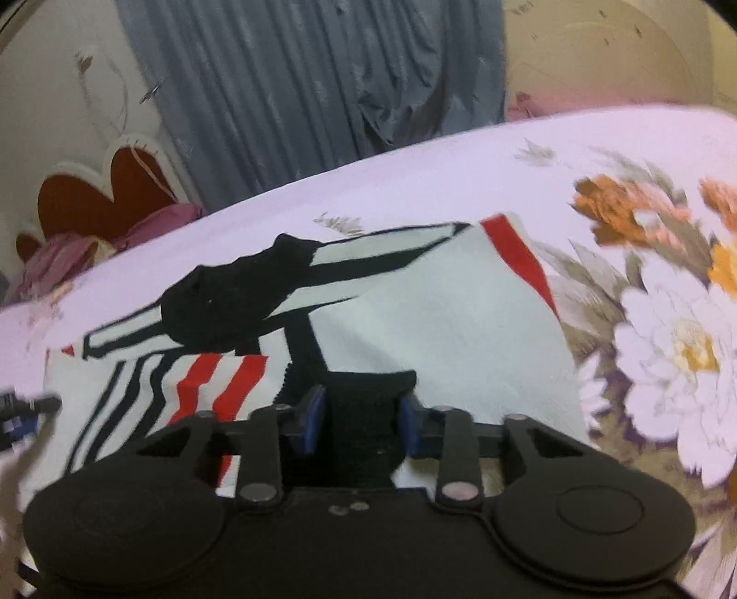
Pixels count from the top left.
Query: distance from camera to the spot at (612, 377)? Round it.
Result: 14 centimetres.
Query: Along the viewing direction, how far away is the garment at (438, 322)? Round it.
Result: 18 centimetres.
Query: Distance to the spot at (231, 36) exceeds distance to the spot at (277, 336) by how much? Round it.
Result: 70 centimetres.
